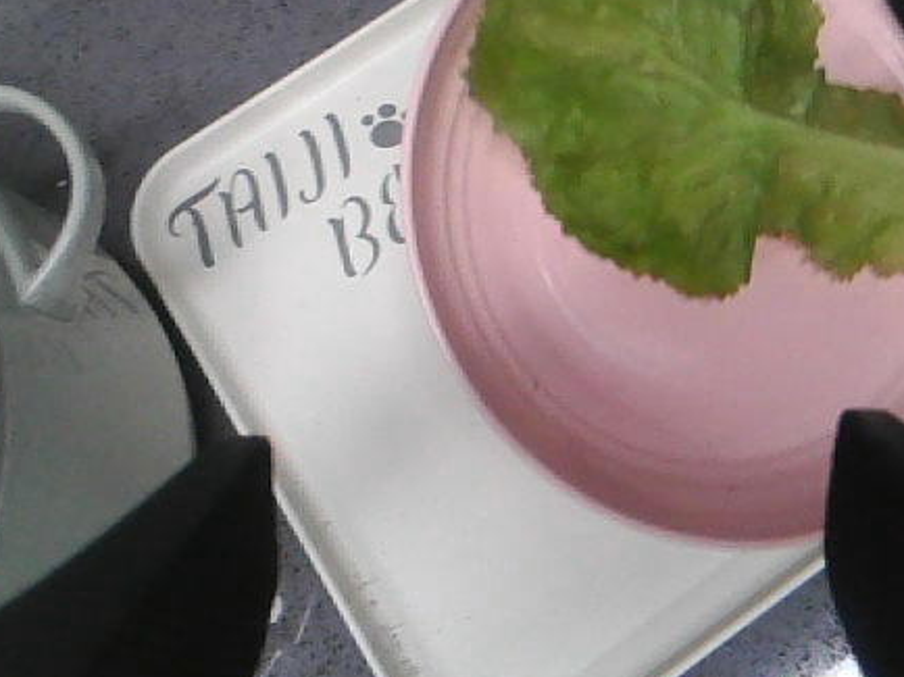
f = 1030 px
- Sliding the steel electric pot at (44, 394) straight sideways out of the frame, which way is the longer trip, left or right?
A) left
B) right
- B
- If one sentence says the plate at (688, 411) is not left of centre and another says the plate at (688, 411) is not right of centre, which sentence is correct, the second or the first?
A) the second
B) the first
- B
